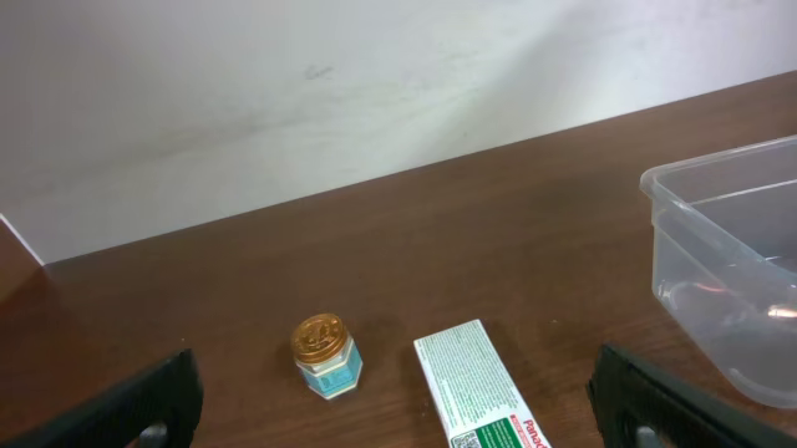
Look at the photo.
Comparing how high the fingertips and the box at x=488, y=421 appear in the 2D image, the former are higher.
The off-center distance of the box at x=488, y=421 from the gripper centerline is 2.0 inches right.
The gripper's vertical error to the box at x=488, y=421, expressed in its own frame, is 4.8 inches down.
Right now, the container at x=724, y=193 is 11.7 inches from the gripper tips.
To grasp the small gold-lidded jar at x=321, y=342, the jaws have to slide left.
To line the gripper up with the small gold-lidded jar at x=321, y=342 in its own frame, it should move 2.1 inches left and 4.9 inches down.
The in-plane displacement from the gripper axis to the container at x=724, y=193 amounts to 8.9 inches right and 1.2 inches down.
